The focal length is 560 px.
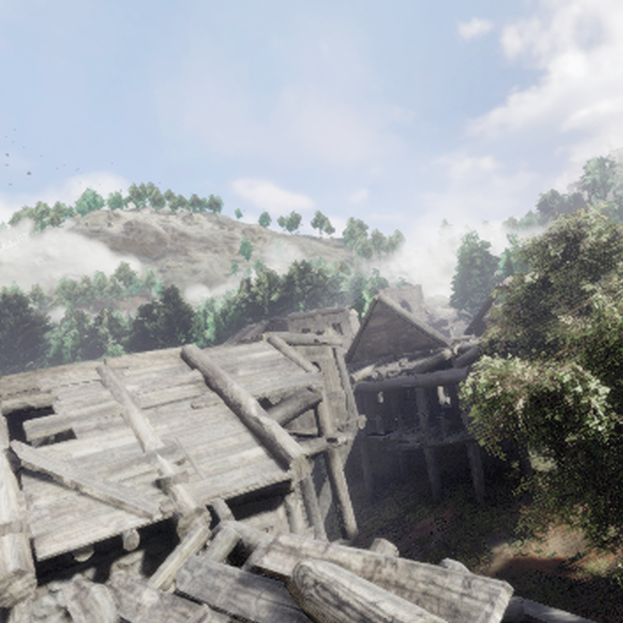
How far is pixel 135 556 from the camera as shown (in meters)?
9.91

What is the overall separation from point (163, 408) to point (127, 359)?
8.16 feet

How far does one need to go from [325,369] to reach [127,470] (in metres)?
7.99

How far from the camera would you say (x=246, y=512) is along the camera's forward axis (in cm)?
1103

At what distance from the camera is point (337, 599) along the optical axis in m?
3.87

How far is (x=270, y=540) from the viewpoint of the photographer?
5.81m

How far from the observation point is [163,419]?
12633mm

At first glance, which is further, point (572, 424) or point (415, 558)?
point (415, 558)

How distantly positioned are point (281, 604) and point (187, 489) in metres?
5.83

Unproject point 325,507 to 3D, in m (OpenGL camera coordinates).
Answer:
(0.50, -5.94, -16.87)

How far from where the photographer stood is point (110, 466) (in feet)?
35.8

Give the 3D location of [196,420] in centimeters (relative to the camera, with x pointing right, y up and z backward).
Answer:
(-239, -242, -1259)

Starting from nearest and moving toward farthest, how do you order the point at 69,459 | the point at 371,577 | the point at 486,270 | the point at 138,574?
the point at 371,577 → the point at 138,574 → the point at 69,459 → the point at 486,270

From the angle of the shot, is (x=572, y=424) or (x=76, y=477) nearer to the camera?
(x=572, y=424)

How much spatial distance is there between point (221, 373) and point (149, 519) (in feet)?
16.0

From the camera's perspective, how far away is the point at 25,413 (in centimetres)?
2009

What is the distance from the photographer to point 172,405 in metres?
13.3

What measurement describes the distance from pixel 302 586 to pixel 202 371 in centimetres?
1034

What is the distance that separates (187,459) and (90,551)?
238 cm

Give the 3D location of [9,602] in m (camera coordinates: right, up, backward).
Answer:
(-4.13, -4.10, -8.45)

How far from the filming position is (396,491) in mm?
23947

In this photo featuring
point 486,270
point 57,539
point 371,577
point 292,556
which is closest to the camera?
point 371,577

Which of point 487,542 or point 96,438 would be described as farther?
point 487,542
